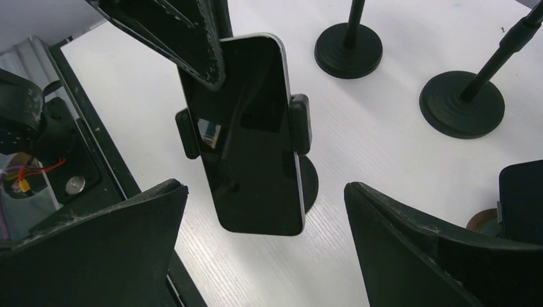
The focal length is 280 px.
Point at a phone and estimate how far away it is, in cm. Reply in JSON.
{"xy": [238, 113], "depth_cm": 18.0}
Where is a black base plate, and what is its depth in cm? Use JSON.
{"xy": [462, 119], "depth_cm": 38.9}
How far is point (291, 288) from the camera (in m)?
0.344
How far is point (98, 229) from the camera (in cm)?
7.9
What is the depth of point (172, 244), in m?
0.130
